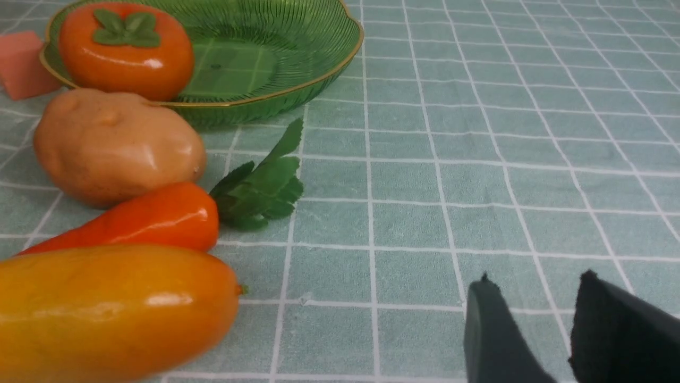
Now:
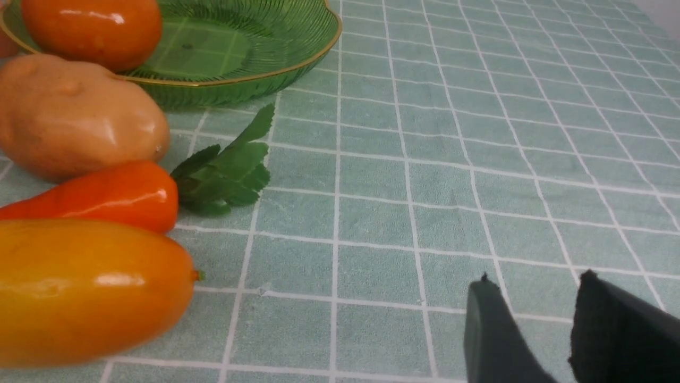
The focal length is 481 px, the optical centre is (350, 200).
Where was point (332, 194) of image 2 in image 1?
[365, 201]
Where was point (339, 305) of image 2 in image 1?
[379, 311]
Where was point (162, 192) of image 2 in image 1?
[203, 211]
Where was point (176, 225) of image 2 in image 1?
[218, 242]
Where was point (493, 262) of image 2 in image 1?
[533, 258]
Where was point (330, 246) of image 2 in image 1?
[367, 252]
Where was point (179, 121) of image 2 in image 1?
[214, 140]
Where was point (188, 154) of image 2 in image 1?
[224, 172]
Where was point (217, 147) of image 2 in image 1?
[251, 164]
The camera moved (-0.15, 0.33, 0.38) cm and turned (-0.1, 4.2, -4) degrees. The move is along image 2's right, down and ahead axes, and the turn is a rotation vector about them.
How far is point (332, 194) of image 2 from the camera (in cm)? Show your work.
In image 1: (365, 201)
Lens distortion: small
Without the rotation = (365, 201) rotated by (0.1, -4.2, 4) degrees = (330, 200)
Disparity in y = 200 − 194 = 6 px, too small to triangulate
Estimated depth ≈ 30.5 cm
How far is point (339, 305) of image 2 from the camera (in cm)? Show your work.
In image 1: (379, 311)
Lens distortion: small
Without the rotation = (379, 311) rotated by (0.1, -4.2, 4) degrees = (336, 311)
Disparity in y = 311 − 305 = 6 px, too small to triangulate
Estimated depth ≈ 24.6 cm
